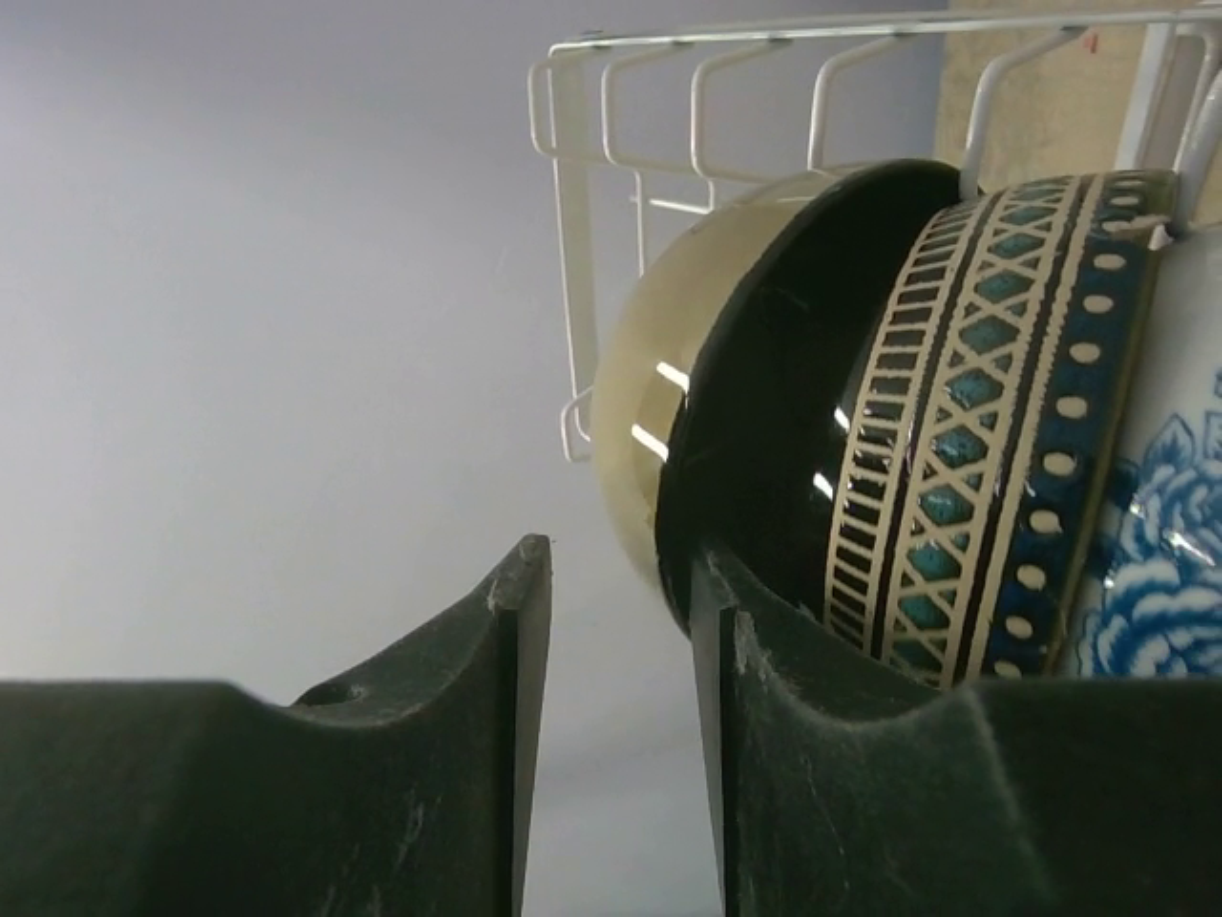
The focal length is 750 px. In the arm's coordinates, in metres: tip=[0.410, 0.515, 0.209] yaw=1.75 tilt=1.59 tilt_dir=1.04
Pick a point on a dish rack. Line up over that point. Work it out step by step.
Dish rack: at (1169, 71)
Going straight down, the gripper lands at: (625, 548)
Offset right in the image ≈ 0.126 m
Offset up in the image ≈ -0.125 m, ignoring height (the point only appears above the landing spot because of the viewpoint)
Image right, in the arm's axes = (cos(yaw), sin(yaw)) = (cos(1.75), sin(1.75)) = (-0.178, 0.984)
Image up, in the arm's axes = (-sin(yaw), cos(yaw)) = (-0.984, -0.178)
Move = offset right × image right + offset up × image up = 0.126 × (-0.178, 0.984) + (-0.125) × (-0.984, -0.178) = (0.101, 0.146) m
Goal = tip + move = (0.410, 0.515) + (0.101, 0.146) = (0.511, 0.661) m
Length of the move = √(0.101² + 0.146²) = 0.178 m
Lined up already (within 0.02 m)? 0.178 ≥ 0.02, so no
